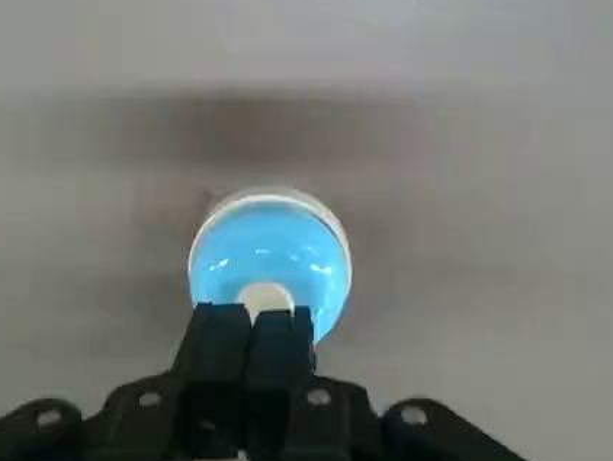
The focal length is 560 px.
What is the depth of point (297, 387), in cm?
10.6
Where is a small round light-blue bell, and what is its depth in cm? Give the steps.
Pixel: (269, 253)
Edge pixels: (198, 234), (351, 279)
Size in pixels = sqrt((351 - 198)^2 + (279 - 234)^2) = 159 px
Actual size ≈ 6.0 cm
Depth = focal length * actual size / size in pixels = 560 * 6.0 / 159 = 21.1 cm
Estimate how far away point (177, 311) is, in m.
0.232
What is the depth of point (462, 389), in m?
0.237
